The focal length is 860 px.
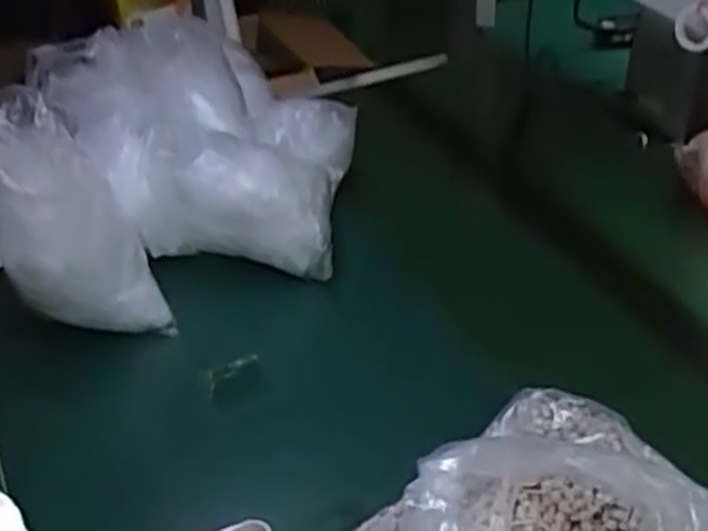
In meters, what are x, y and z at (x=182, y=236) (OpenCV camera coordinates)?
(-0.170, -0.028, 0.876)

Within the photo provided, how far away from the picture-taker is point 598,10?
125.3cm

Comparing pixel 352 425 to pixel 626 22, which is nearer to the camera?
pixel 352 425

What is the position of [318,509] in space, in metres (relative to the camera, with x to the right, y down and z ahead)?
(-0.037, 0.257, 0.901)

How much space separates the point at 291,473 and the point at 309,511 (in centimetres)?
4.4

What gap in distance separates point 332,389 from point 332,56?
4.055 ft

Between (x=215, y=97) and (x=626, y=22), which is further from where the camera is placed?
(x=626, y=22)

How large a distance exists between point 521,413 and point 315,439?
320 millimetres

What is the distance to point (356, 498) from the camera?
877 millimetres

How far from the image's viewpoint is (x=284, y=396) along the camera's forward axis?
0.886m

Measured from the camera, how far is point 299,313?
34.43 inches

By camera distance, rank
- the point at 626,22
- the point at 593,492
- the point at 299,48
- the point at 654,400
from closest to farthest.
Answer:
the point at 593,492
the point at 654,400
the point at 626,22
the point at 299,48

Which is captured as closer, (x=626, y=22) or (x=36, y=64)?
(x=36, y=64)

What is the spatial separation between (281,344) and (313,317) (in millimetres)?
44

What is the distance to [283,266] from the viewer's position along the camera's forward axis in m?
0.882

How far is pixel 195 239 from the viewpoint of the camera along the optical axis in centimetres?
87.7

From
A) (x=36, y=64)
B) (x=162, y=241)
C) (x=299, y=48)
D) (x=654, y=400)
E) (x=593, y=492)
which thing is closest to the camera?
(x=593, y=492)

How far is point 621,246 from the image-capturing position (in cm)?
95.6

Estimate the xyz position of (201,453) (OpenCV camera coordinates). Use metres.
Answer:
(-0.163, 0.202, 0.928)

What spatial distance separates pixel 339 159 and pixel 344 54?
1.062 m

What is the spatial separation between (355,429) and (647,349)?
0.975 ft

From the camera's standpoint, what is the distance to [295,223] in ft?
2.835

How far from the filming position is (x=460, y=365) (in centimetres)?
80.6
